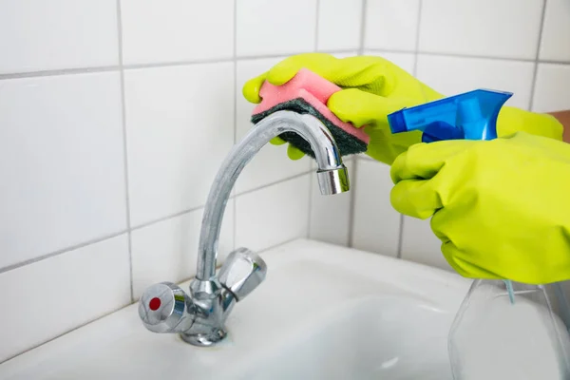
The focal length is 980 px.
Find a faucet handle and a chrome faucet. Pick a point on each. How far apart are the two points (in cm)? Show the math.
Faucet handle: pixel (166, 309), depth ~ 74.0 cm
Chrome faucet: pixel (241, 261), depth ~ 80.0 cm
Gap in the image plane ~ 6.2 cm
Depth gap = 80.0 - 74.0 = 6.0 cm
Distance = sqrt(gap in the image plane**2 + depth gap**2) = sqrt(6.2**2 + 6.0**2) = 8.6 cm
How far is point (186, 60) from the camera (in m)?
0.818
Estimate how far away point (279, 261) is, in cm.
94.6
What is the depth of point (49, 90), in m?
0.717
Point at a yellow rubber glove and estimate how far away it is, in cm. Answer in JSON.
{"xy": [382, 99], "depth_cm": 72.7}
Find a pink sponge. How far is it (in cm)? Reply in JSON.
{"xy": [313, 104], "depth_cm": 73.1}
